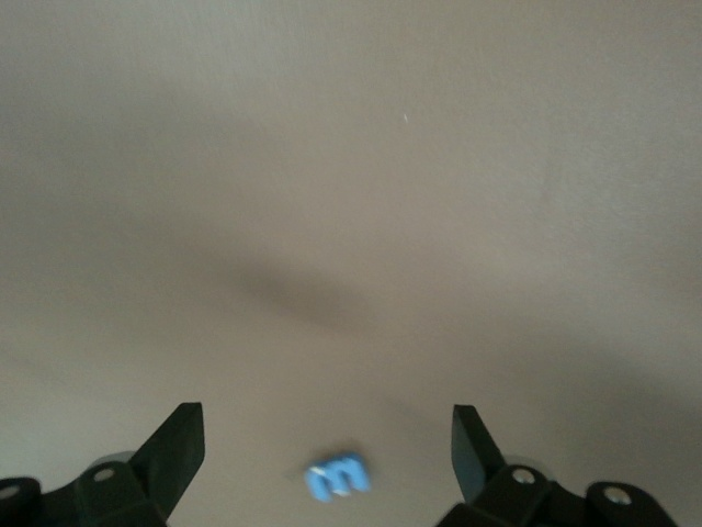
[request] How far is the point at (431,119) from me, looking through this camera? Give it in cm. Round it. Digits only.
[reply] 23
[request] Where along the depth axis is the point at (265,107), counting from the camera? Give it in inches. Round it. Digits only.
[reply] 9
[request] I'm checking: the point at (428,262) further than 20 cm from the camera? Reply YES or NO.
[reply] YES
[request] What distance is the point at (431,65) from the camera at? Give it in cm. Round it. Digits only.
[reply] 22
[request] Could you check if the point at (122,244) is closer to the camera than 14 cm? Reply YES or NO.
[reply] NO
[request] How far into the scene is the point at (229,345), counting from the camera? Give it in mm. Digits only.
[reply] 265
